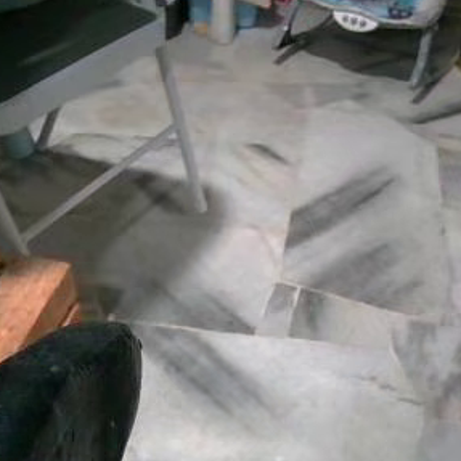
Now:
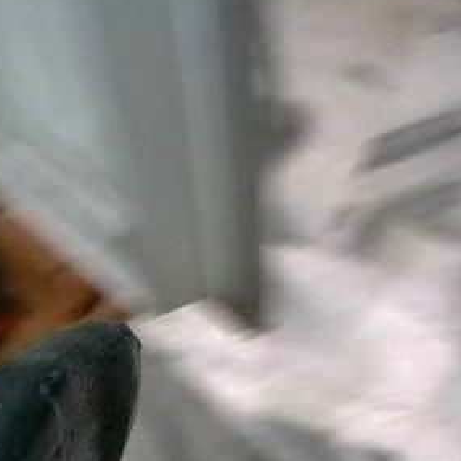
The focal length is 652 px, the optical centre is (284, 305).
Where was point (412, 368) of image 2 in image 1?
[386, 439]
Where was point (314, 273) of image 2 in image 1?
[267, 359]
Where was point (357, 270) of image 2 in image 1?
[309, 348]
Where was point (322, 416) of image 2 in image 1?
out of view
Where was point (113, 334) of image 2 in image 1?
on the gripper
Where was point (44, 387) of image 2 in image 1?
on the gripper
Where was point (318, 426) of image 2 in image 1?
out of view
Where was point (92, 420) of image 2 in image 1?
on the gripper
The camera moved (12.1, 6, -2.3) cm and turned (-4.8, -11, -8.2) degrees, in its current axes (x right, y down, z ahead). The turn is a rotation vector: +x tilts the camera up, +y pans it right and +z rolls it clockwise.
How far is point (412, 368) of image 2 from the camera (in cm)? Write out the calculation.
Match in image 1: (386, 439)
Lens distortion: small
With the camera's turn undone = (386, 439) rotated by (4.8, 11, 8.2) degrees = (500, 411)
Parallax in x = 500 − 412 = 88 px
Pixels from centre = 500 − 284 = 216 px
Depth = (focal length × move right − pixels from centre × move ahead) ÷ parallax = (652 × 12.1 − 216 × (-2.3)) ÷ 88 = (7889.2 − (-496.8)) ÷ 88 = 8386 ÷ 88 = 95.3 cm
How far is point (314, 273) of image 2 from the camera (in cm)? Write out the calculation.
Match in image 1: (267, 359)
Lens distortion: small
With the camera's turn undone = (267, 359) rotated by (4.8, 11, 8.2) degrees = (389, 311)
Parallax in x = 389 − 314 = 75 px
Pixels from centre = 389 − 284 = 105 px
Depth = (focal length × move right − pixels from centre × move ahead) ÷ parallax = (652 × 12.1 − 105 × (-2.3)) ÷ 75 = (7889.2 − (-241.5)) ÷ 75 = 8130.7 ÷ 75 = 108.4 cm
